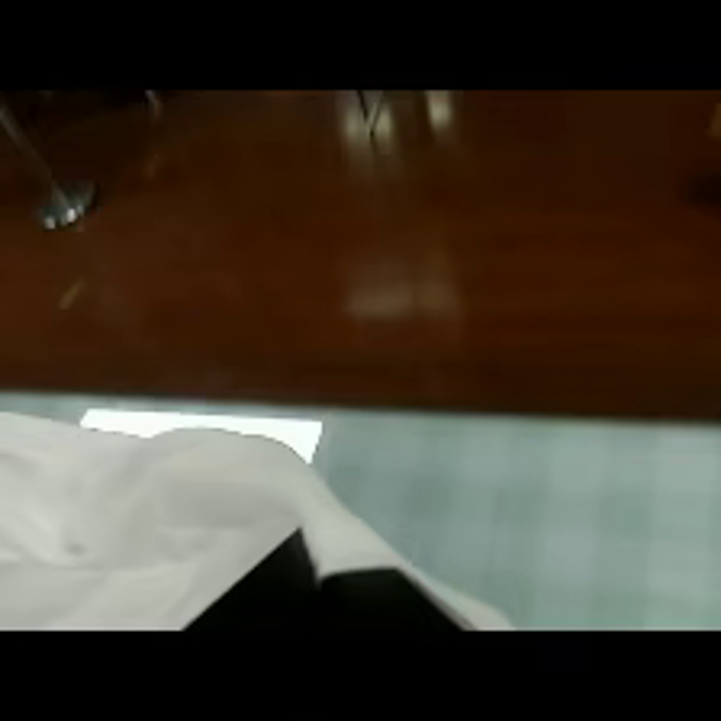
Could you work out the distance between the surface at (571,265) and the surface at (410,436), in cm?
103.0 cm.
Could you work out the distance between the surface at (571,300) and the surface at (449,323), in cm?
24.5 cm.
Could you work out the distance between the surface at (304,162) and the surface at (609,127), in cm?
77.1 cm.
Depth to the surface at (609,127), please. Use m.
1.747 m.
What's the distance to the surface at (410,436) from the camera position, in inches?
26.1 in.
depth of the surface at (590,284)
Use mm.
1490 mm.
